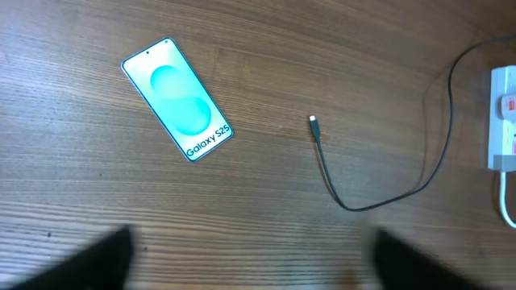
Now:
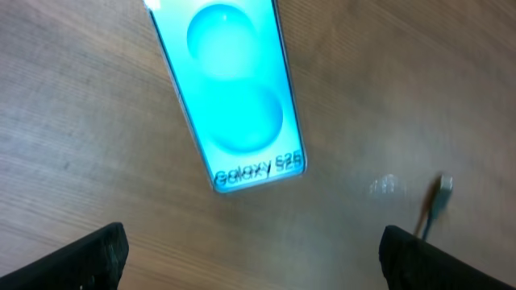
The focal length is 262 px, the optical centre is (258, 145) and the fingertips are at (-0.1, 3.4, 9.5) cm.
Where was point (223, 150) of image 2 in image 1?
[186, 135]
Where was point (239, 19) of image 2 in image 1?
[173, 70]
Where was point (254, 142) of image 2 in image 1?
[200, 127]
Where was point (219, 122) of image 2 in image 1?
[179, 121]
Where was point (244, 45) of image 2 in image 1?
[179, 81]
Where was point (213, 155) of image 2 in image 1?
[181, 140]
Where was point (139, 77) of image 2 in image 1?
[131, 113]
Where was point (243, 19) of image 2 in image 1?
[174, 69]
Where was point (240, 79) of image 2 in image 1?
[183, 97]
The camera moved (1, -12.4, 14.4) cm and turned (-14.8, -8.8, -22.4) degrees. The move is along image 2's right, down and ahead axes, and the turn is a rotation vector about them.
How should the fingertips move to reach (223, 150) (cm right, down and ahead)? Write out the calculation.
Same point in image 1: (186, 135)
Lens distortion: small
With the camera's turn undone = (186, 135) rotated by (14.8, 8.8, 22.4) degrees = (247, 48)
Disparity in y = 48 - 150 = -102 px
Pixels from centre = 48 - 145 = -97 px
Depth = (focal length * move down - pixels from centre * move ahead) / disparity = (262 * (-12.4) - (-97) * 14.4) / (-102) = (-3248.8 - (-1396.8)) / (-102) = -1852 / (-102) = 18.2 cm
Right of the camera = (x - centre x) * depth / focal length = (223 - 258) * 18.2 / 262 = -2.4 cm
Down from the camera = (y - centre y) * depth / focal length = (150 - 145) * 18.2 / 262 = 0.3 cm
From the fingertips = (right, down, depth) - fingertips = (-2.4, 0.3, 18.2) - (-0.1, 3.4, 9.5) = (-2.3, -3.1, 8.7) cm
Would closing now pinch that exact spot? no
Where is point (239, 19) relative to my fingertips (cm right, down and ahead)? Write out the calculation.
Same point in image 1: (173, 70)
Lens distortion: small
With the camera's turn undone = (173, 70) rotated by (14.8, 8.8, 22.4) degrees = (259, -29)
Disparity in y = -29 - 19 = -48 px
Pixels from centre = -29 - 145 = -174 px
Depth = (focal length * move down - pixels from centre * move ahead) / disparity = (262 * (-12.4) - (-174) * 14.4) / (-48) = (-3248.8 - (-2505.6)) / (-48) = -743.2 / (-48) = 15.5 cm
Right of the camera = (x - centre x) * depth / focal length = (239 - 258) * 15.5 / 262 = -1.1 cm
Down from the camera = (y - centre y) * depth / focal length = (19 - 145) * 15.5 / 262 = -7.5 cm
From the fingertips = (right, down, depth) - fingertips = (-1.1, -7.5, 15.5) - (-0.1, 3.4, 9.5) = (-1.0, -10.9, 6.0) cm
Would closing now pinch that exact spot? no
